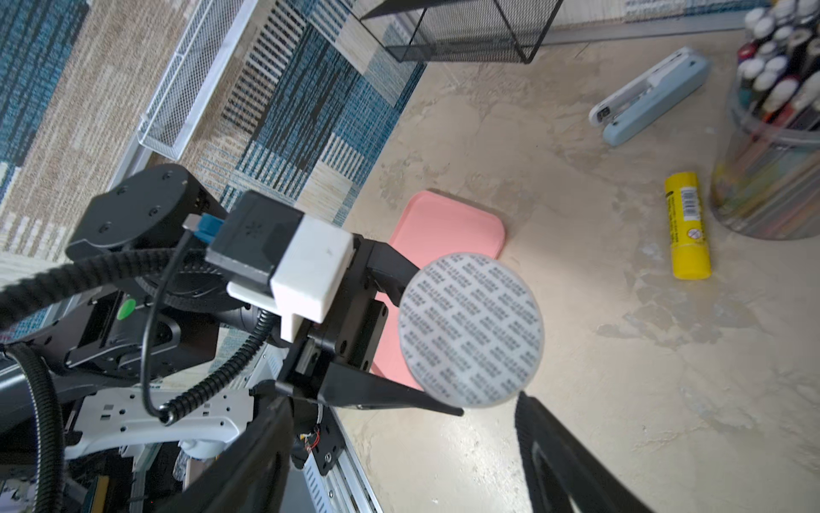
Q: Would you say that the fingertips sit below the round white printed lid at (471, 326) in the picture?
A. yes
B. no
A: A
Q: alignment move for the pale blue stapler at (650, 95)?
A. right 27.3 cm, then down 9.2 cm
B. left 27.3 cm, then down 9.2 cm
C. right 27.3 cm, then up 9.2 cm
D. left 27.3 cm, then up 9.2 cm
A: C
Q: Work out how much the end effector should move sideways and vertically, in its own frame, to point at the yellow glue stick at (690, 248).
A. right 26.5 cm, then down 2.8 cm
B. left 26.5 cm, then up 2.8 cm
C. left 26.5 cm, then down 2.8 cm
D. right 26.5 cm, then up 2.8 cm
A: A
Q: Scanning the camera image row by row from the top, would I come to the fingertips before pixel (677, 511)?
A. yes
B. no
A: A
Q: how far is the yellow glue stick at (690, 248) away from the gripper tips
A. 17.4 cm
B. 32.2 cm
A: B
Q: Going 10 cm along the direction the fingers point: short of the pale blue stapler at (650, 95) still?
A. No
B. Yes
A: B
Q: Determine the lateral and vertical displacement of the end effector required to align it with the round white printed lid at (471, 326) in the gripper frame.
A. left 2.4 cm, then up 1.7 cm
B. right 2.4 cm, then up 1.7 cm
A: B
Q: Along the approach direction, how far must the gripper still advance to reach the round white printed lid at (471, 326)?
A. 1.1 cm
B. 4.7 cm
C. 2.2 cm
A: C
